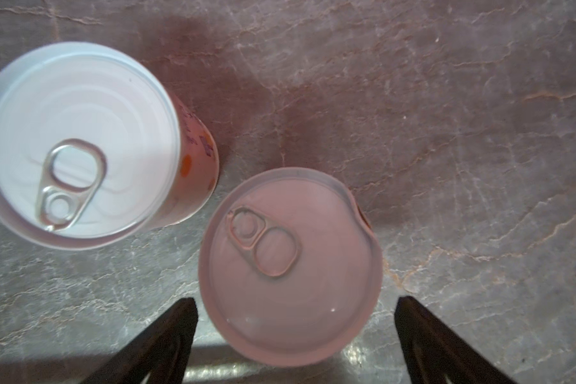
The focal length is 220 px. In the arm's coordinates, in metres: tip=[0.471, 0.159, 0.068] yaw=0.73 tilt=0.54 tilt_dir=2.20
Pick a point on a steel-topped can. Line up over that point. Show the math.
Steel-topped can: at (105, 164)
Going straight down, the gripper lands at: (294, 311)
Offset right in the picture ≈ -0.075 m
Offset up in the picture ≈ 0.058 m
Picture right, in the arm's axes = (cos(yaw), sin(yaw)) = (cos(0.73), sin(0.73)) = (0.745, 0.667)
Picture up, in the arm's axes = (-sin(yaw), cos(yaw)) = (-0.667, 0.745)
Move = offset right × picture right + offset up × picture up = -0.075 × (0.745, 0.667) + 0.058 × (-0.667, 0.745) = (-0.095, -0.007) m
New position = tip + move = (0.471, 0.159) + (-0.095, -0.007) = (0.376, 0.152) m
Distance to move = √((-0.095)² + (-0.007)²) = 0.095 m
Lined up already (within 0.02 m)? 0.095 ≥ 0.02, so no
